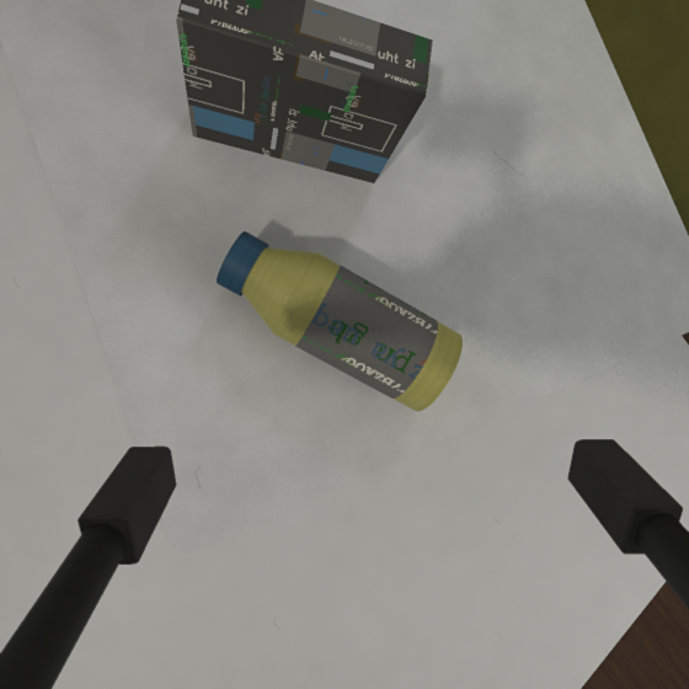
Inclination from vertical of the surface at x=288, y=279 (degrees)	65 degrees
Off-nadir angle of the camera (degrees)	16 degrees
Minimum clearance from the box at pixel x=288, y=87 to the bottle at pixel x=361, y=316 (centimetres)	6.0 cm
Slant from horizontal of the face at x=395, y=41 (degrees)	0 degrees
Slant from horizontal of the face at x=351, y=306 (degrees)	1 degree
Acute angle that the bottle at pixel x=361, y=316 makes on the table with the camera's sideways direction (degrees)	27 degrees
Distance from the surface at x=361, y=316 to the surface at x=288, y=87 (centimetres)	11.1 cm
